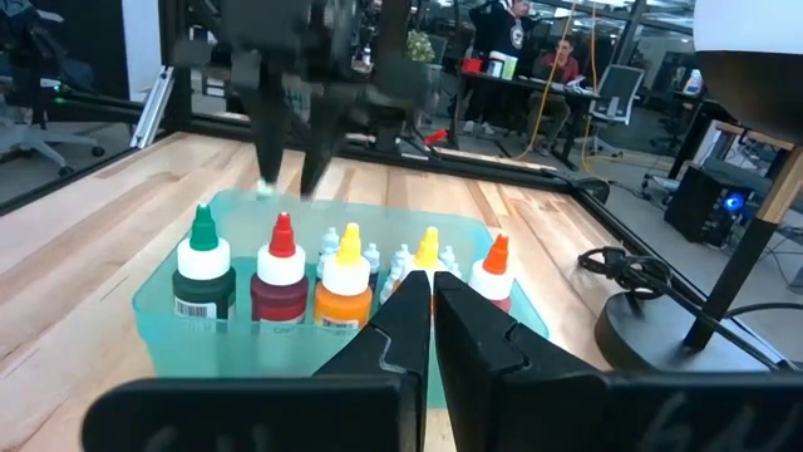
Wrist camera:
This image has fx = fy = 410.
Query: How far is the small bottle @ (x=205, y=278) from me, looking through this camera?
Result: ~216 millimetres
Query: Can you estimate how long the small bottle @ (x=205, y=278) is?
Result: ~60 millimetres
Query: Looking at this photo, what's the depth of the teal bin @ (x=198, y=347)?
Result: ~219 millimetres
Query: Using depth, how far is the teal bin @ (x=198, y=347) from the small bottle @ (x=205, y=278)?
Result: ~38 millimetres
